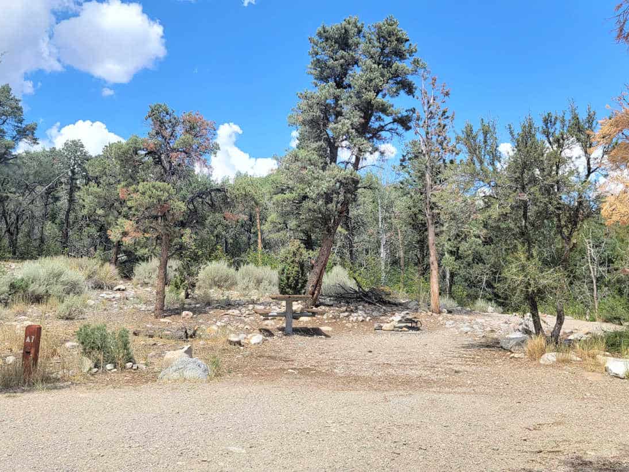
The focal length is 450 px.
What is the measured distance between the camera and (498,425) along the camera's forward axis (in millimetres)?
4184

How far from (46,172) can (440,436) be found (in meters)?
31.4

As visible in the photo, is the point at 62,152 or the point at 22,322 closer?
the point at 22,322

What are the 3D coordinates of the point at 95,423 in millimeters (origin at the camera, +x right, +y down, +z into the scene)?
(-1923, 1646, 3919)

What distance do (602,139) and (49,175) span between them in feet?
101

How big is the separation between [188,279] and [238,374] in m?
7.73

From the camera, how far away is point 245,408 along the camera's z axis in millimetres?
4610

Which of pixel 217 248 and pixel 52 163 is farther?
pixel 52 163

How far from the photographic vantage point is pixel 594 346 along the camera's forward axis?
26.3 ft

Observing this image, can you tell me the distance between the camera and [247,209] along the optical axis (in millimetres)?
12796

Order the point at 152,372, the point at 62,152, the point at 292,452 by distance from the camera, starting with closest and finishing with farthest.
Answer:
the point at 292,452
the point at 152,372
the point at 62,152

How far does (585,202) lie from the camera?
26.4 ft

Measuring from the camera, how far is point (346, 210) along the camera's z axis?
15099 millimetres

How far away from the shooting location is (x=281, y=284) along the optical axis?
15.3 metres

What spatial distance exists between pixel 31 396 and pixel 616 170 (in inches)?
362

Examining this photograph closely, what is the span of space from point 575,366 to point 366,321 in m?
7.10

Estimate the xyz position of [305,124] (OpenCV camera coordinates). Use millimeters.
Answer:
(-285, -3699, 14866)

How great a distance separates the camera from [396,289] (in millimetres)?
21315

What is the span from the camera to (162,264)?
1174cm

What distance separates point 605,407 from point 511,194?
4360mm

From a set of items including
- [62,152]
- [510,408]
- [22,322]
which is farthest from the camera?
[62,152]

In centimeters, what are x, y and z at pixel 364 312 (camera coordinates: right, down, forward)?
(166, 256, 1491)

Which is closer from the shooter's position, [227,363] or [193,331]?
[227,363]
